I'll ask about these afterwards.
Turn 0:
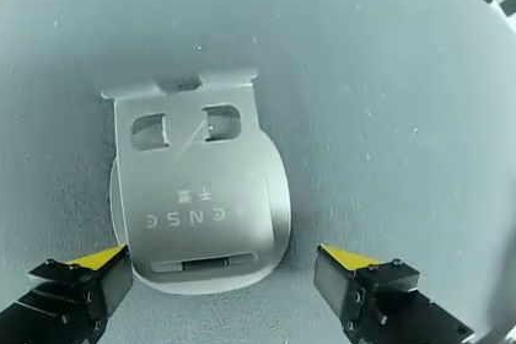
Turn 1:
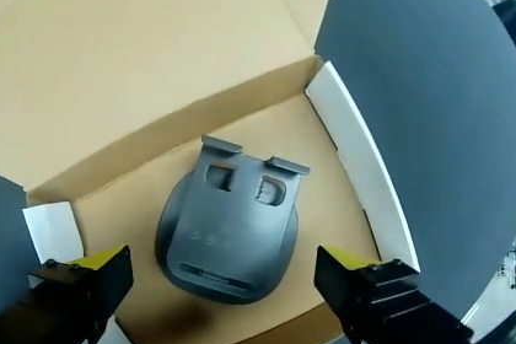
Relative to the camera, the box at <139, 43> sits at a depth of 0.126 m.
